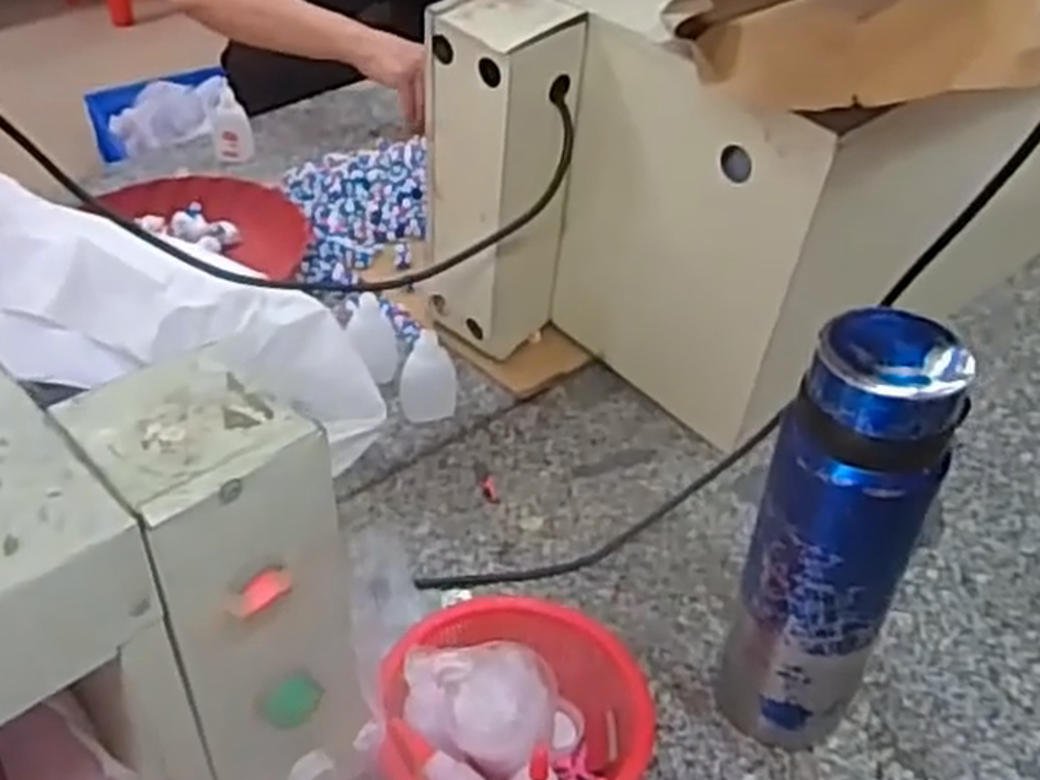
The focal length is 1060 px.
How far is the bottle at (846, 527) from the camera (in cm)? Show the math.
Edge pixels: (909, 313), (761, 743)
Actual size ~ 24.3 cm
Size in pixels = sqrt((909 - 761)**2 + (743 - 313)**2) = 455 px
Distance = focal length * actual size / size in pixels = 1060 * 24.3 / 455 = 56.6 cm
